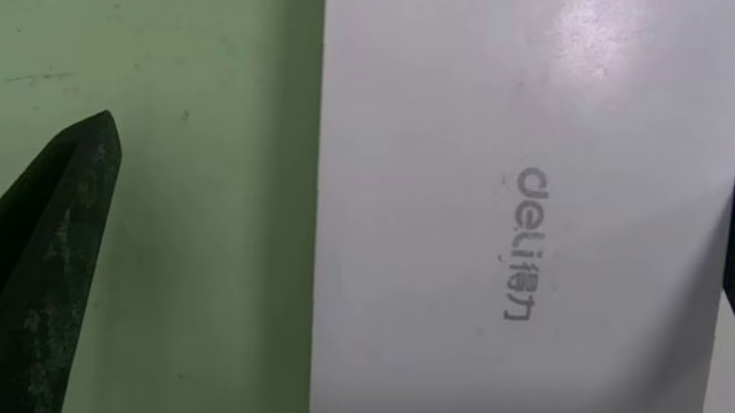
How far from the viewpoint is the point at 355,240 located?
0.103m

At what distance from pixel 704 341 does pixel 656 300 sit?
0.010 meters

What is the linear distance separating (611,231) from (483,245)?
1.8 centimetres

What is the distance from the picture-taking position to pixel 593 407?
0.353 ft

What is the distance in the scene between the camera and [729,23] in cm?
9.9

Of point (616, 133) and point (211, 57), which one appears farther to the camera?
point (211, 57)

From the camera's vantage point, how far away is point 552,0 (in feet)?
0.320

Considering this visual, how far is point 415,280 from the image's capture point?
10.4 cm

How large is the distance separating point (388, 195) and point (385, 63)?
0.018 metres

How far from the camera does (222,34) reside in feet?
0.430

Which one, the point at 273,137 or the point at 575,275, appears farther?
the point at 273,137

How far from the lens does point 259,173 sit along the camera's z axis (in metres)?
0.136

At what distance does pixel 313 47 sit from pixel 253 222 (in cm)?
3.4

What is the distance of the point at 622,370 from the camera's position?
107 millimetres

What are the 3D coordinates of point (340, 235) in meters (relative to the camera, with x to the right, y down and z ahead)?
(-0.004, 0.004, 0.103)

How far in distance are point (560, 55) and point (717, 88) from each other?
22 millimetres

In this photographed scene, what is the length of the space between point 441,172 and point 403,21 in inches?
0.82

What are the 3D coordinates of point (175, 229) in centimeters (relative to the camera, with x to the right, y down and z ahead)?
(-3.6, 0.4, 13.8)

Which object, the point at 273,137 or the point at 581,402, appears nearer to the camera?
the point at 581,402

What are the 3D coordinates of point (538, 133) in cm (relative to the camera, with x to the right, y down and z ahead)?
(2.3, -1.0, 10.0)

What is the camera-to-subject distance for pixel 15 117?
133 mm
